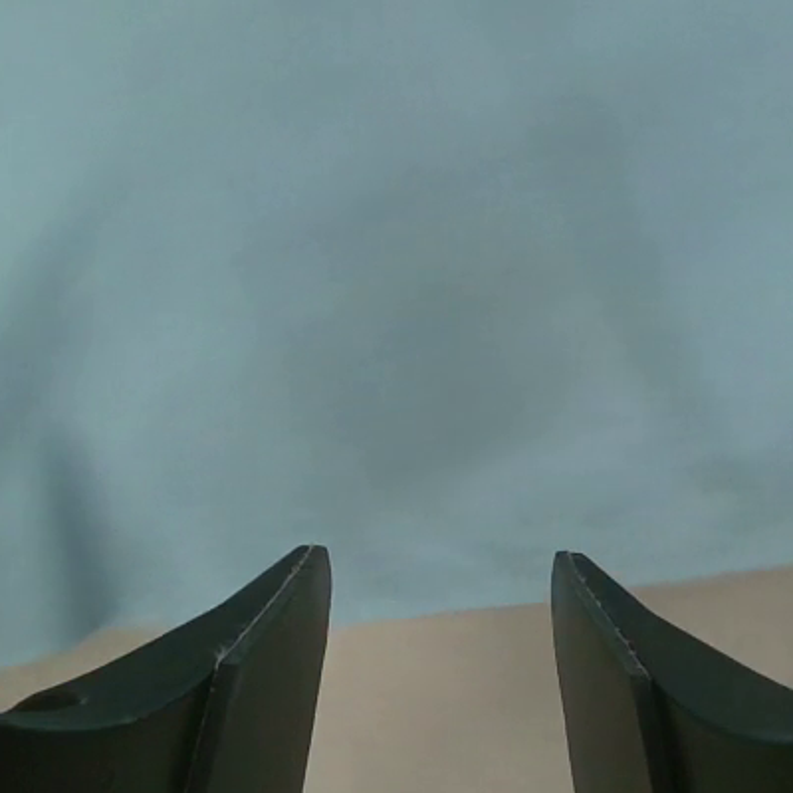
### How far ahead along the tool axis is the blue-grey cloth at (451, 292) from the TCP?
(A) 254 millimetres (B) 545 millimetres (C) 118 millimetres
C

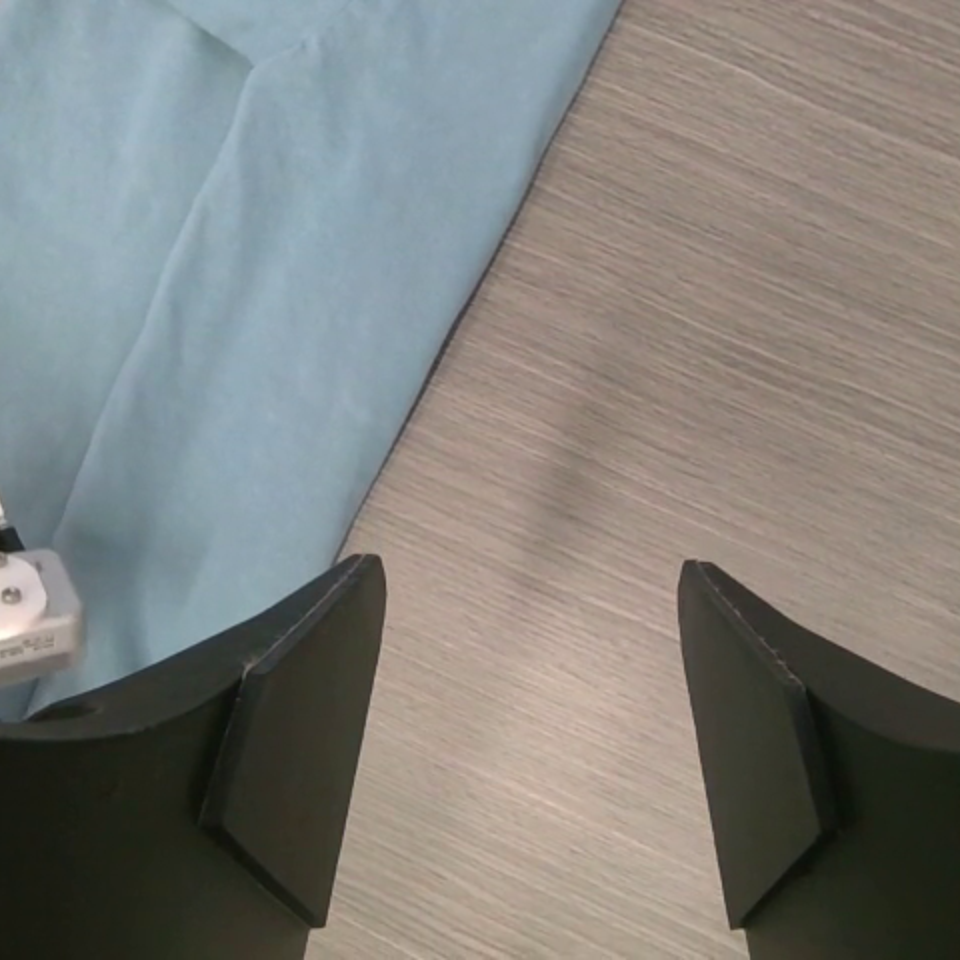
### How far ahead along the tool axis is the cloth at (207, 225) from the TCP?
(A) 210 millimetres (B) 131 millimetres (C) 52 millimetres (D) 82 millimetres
A

